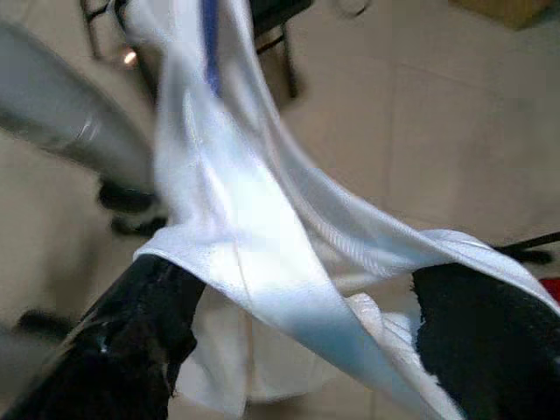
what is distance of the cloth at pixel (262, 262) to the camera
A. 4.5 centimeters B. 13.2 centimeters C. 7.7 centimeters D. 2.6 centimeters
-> C
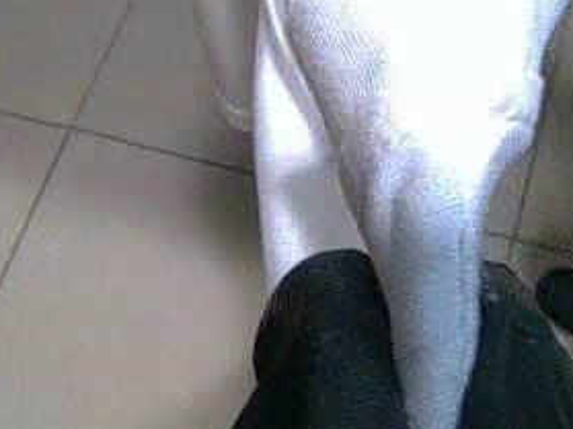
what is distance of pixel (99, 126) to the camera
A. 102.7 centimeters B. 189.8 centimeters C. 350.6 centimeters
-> A
